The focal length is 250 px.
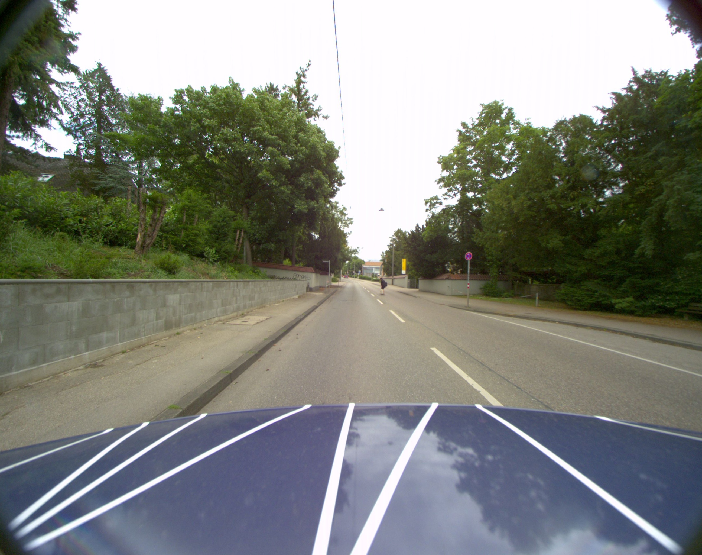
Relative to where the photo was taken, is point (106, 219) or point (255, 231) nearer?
point (106, 219)

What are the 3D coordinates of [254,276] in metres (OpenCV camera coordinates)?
(-6.05, -0.24, 15.32)

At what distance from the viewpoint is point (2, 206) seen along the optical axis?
17.3ft

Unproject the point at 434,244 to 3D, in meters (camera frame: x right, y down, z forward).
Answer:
(7.91, -3.46, 23.78)

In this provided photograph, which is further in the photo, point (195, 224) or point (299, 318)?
point (195, 224)

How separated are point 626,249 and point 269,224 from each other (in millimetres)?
19455

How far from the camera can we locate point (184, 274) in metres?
7.83

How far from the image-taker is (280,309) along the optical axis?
11.3m

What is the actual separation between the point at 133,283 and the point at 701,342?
15237 millimetres

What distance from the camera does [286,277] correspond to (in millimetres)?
22824

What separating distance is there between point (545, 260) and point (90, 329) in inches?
738

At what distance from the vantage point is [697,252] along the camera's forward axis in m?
8.91

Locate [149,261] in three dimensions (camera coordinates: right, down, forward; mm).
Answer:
(-6602, -615, 8034)

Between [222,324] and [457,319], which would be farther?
[457,319]

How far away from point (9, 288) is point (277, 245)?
50.5 ft

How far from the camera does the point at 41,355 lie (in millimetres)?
3094

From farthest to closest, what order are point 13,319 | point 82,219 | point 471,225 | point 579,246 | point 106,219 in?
point 471,225, point 579,246, point 106,219, point 82,219, point 13,319

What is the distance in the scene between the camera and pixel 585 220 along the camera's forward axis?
38.5 ft

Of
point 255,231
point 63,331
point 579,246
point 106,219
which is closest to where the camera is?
point 63,331

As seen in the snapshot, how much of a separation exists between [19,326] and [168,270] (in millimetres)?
4583

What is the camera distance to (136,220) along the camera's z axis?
7.50 metres

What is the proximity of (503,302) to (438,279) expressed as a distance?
7.55 m

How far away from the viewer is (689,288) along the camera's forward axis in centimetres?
954
